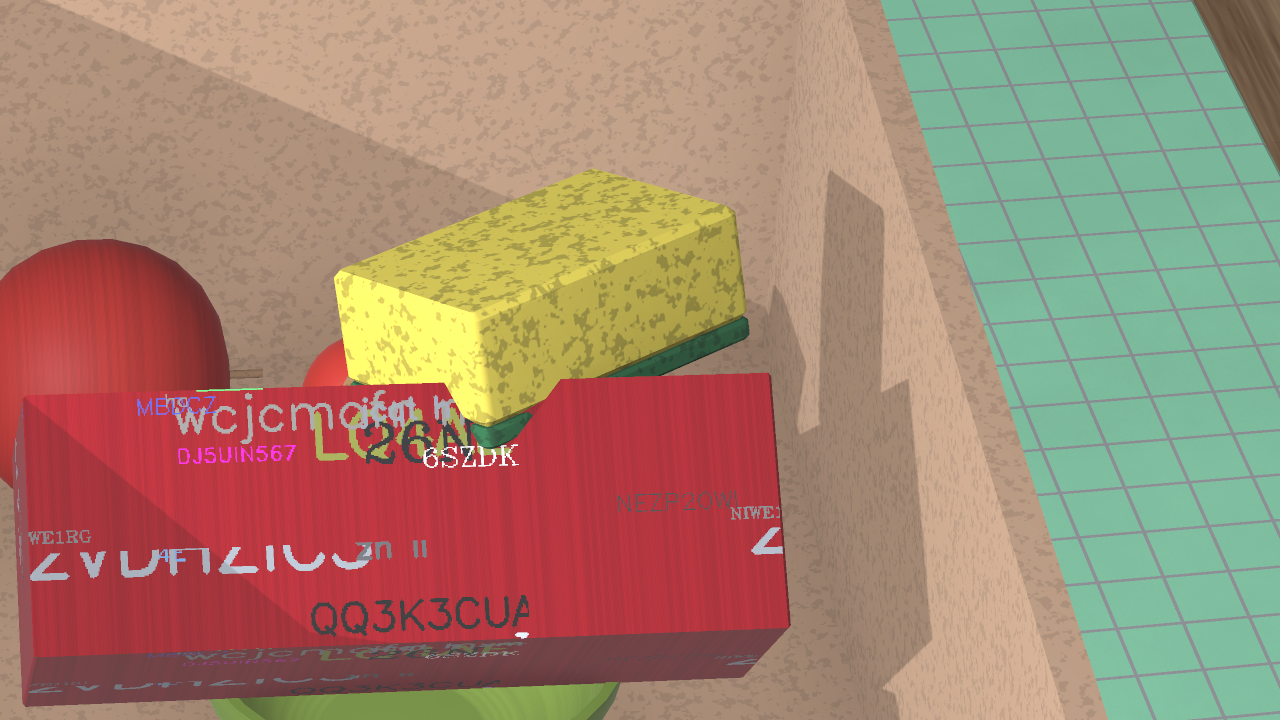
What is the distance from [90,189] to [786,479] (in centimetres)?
22.9

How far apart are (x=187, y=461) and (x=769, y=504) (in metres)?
0.155

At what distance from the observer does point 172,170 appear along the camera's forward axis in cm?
154.6

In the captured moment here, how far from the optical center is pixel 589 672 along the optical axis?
1.405 m

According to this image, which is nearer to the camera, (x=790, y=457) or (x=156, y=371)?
(x=156, y=371)

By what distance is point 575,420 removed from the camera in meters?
1.367

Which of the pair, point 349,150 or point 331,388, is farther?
point 349,150

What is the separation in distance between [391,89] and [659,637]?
0.811 ft

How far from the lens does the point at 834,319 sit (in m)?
1.510

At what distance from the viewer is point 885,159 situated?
4.698 feet

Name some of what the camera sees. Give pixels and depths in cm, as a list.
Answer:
- sponge (547,297): 136.1 cm

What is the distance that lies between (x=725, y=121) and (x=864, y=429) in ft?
0.447

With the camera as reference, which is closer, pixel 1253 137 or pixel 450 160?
pixel 450 160

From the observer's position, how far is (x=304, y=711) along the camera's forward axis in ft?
4.816

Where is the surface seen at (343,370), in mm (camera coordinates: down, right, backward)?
(3, -89, -1537)

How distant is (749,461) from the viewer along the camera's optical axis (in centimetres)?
137.2

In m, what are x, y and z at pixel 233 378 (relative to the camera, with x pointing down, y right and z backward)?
(0.005, -0.120, -1.524)

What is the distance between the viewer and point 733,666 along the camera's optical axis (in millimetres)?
1411
